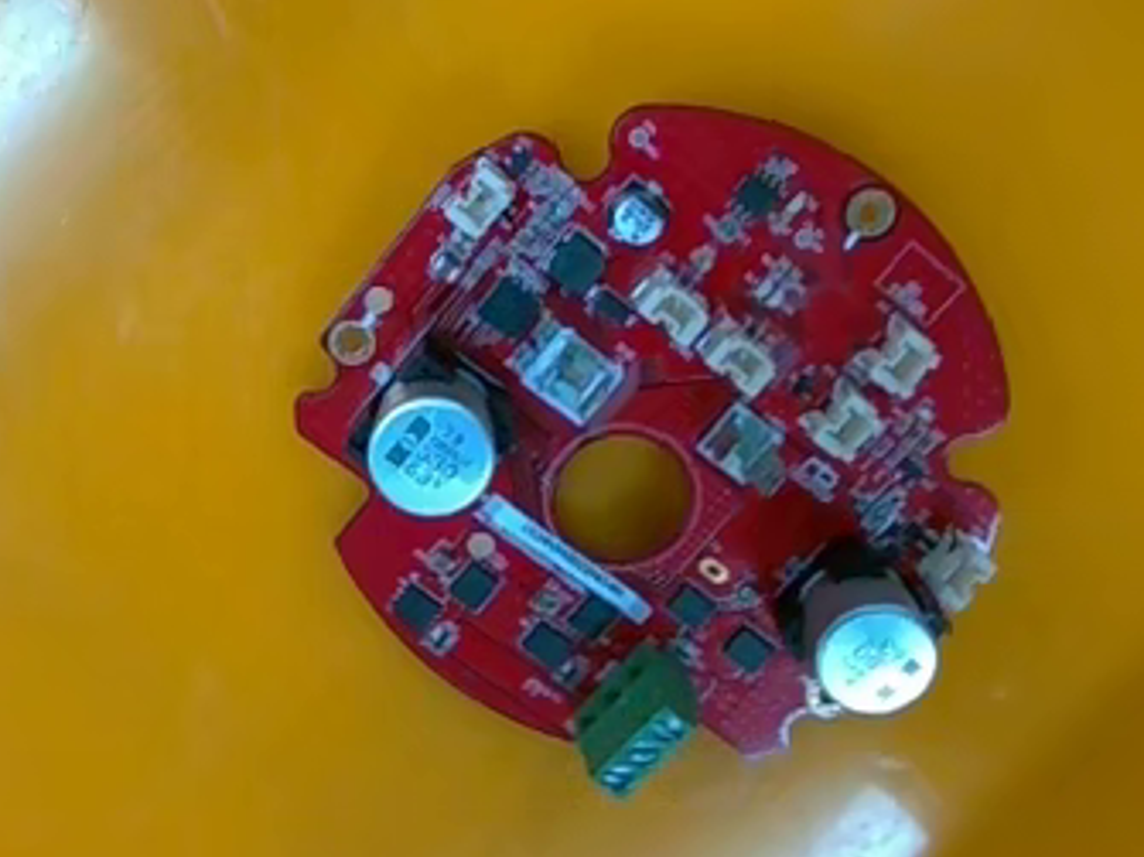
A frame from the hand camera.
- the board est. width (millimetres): 92
